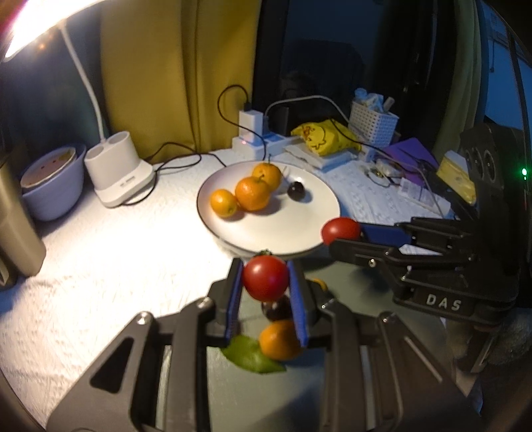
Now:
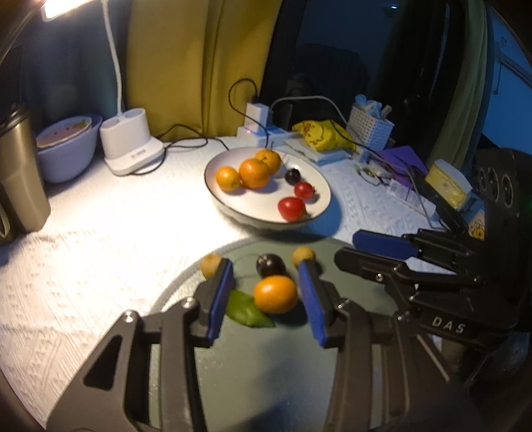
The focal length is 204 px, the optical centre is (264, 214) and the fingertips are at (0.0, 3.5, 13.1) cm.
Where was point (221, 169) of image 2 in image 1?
[215, 194]
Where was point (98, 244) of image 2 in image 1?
[94, 289]
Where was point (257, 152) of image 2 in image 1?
[254, 168]
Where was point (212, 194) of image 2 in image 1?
[205, 226]
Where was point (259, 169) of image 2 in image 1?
[256, 189]
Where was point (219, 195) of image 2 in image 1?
[215, 225]
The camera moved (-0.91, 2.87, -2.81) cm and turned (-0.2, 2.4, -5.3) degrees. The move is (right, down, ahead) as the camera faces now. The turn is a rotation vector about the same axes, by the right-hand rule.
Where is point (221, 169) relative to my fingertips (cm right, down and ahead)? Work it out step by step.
Same point in image 1: (215, 194)
Lens distortion: small
Without the rotation = (215, 194) rotated by (0.2, -2.4, 5.3) degrees = (208, 188)
Parallax in y = 188 - 169 = 19 px
Pixels from centre = 188 - 214 = -26 px
Depth = (focal length · move down - pixels from centre · move ahead) / parallax = (204 · 2.87 - (-26) · (-2.81)) / 19 = (585.48 - 73.06) / 19 = 512.42 / 19 = 27.0 cm
Right of the camera ≈ -5.8 cm
Down from the camera ≈ -6.1 cm
From the fingertips = (right, down, depth) - fingertips = (-5.8, -6.1, 27.0) - (0.0, 3.5, 13.1) = (-5.8, -9.6, 13.9) cm
Is that point where the fingertips would close? no
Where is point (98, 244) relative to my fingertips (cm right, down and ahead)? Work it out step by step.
Same point in image 1: (94, 289)
Lens distortion: too large to triangulate
Estimated depth ≈ 17.1 cm
Right of the camera ≈ -18.6 cm
Down from the camera ≈ 3.4 cm
From the fingertips = (right, down, depth) - fingertips = (-18.6, 3.4, 17.1) - (0.0, 3.5, 13.1) = (-18.6, -0.1, 4.0) cm
Is that point where the fingertips would close? no
